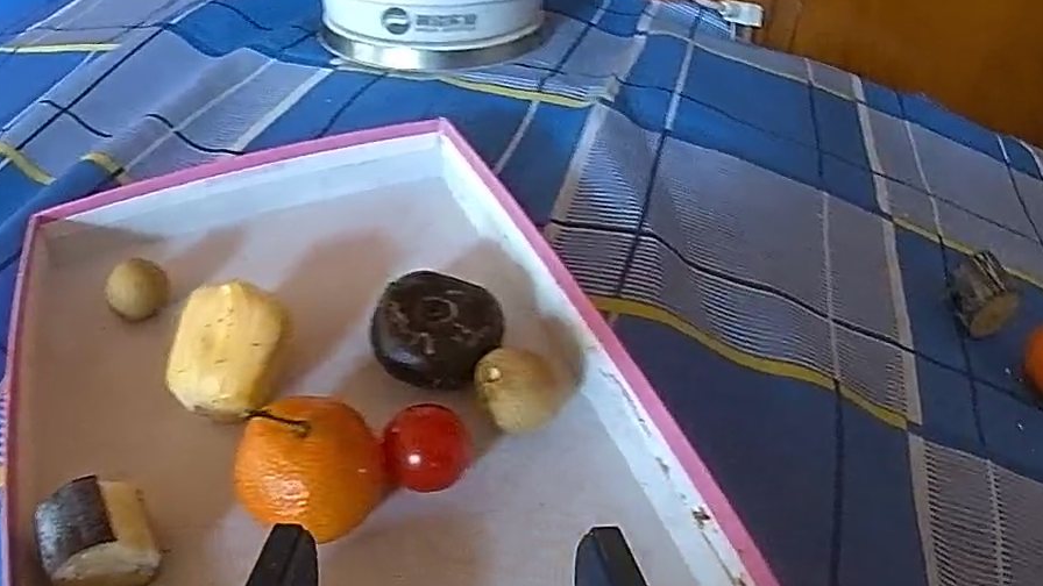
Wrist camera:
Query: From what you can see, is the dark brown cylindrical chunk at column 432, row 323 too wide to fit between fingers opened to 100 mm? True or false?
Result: False.
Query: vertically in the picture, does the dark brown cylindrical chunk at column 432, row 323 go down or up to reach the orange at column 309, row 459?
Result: Down.
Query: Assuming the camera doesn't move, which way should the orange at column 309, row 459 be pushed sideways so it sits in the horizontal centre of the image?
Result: Right.
